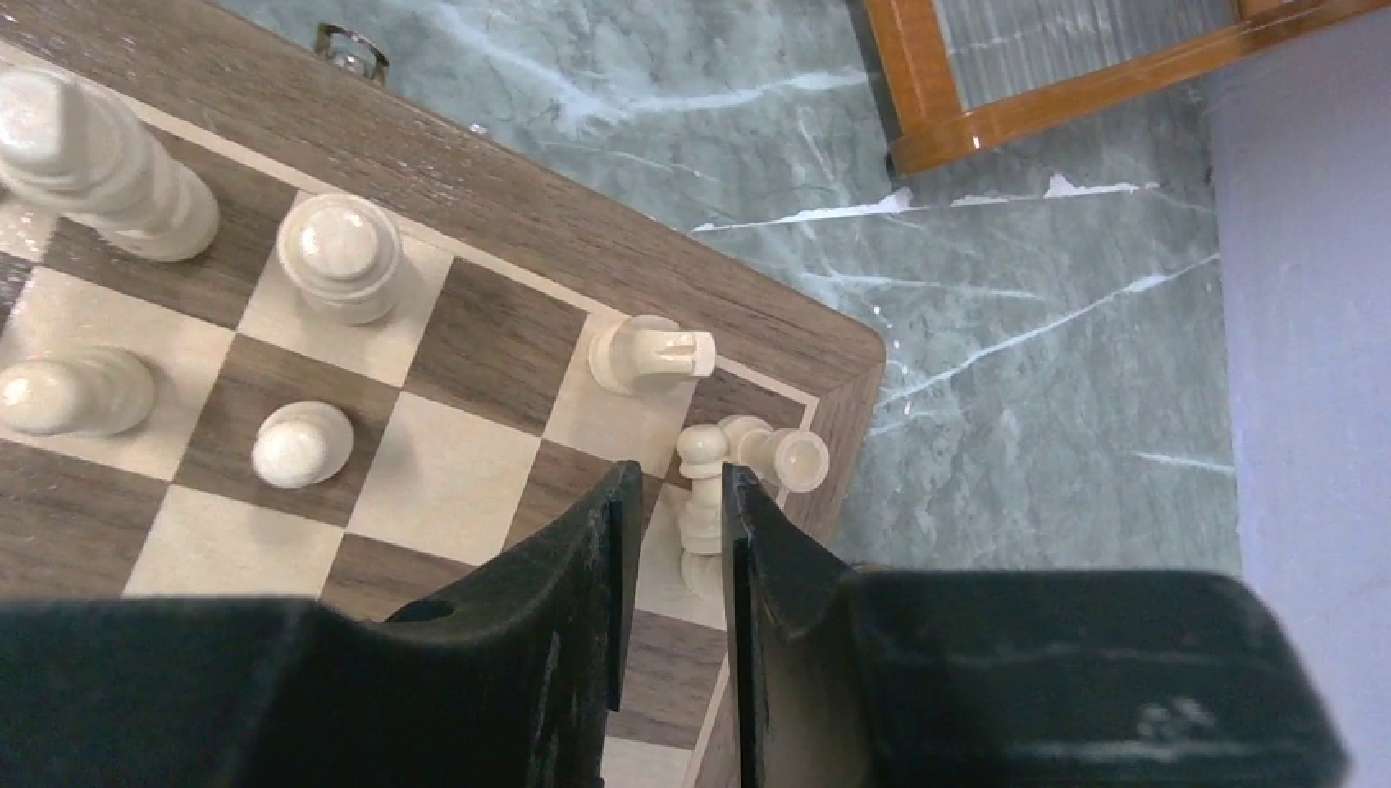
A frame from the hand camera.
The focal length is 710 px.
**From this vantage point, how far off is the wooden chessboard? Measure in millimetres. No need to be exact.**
~151 mm.

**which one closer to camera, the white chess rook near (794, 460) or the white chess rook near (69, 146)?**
The white chess rook near (69, 146).

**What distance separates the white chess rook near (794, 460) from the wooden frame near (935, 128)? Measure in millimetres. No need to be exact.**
~106 mm.

